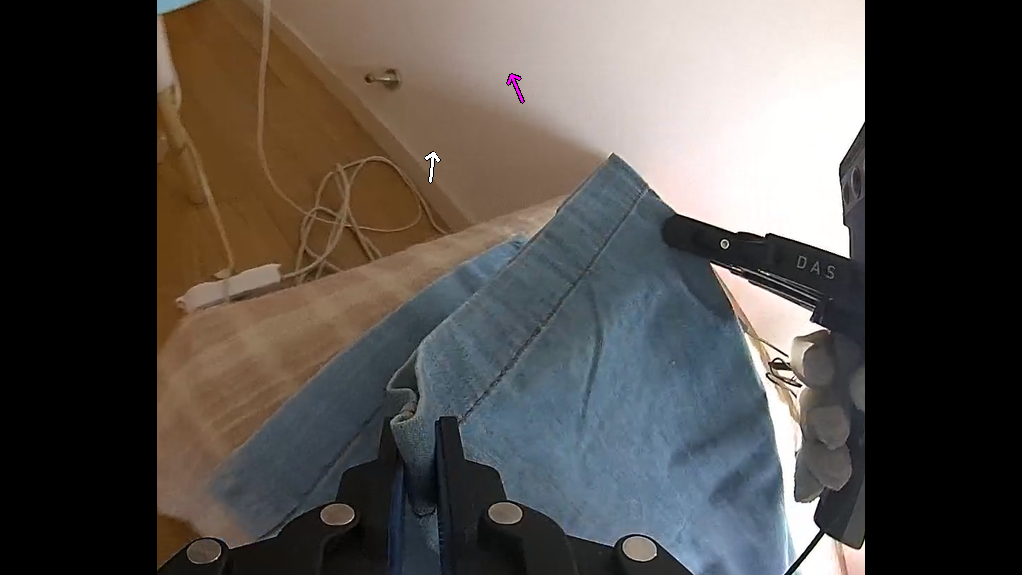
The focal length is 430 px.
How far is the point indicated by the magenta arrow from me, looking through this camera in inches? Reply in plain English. That's 27.0 inches.
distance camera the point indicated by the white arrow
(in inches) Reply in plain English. Estimated at 32.3 inches.
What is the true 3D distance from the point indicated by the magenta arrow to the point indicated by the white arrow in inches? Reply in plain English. About 9.1 inches apart.
